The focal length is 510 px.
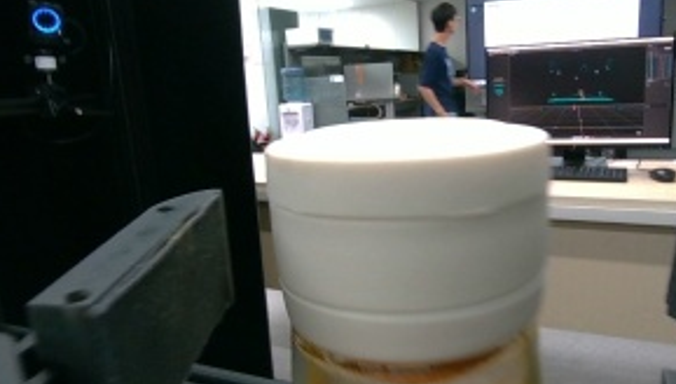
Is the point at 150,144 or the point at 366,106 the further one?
the point at 366,106

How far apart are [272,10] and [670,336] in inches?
172.59

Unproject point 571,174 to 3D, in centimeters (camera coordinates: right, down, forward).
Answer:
(71.2, -5.3, 147.3)

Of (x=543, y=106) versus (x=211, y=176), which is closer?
(x=211, y=176)

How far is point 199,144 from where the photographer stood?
56.81 inches

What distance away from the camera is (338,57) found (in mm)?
5173

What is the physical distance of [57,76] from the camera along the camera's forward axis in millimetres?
1186

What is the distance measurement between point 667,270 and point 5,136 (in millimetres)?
1487

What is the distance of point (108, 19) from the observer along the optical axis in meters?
1.198

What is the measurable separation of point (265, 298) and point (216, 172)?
0.441 m

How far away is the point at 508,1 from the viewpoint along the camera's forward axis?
4020mm

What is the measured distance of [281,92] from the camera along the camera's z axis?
16.135 feet

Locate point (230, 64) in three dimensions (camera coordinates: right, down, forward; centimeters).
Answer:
(-30.3, -36.5, 149.0)

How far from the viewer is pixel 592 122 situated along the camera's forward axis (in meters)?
1.772

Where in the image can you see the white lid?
(408, 223)

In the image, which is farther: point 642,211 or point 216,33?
point 216,33

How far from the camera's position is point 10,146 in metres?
1.179

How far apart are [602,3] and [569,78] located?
2448 millimetres
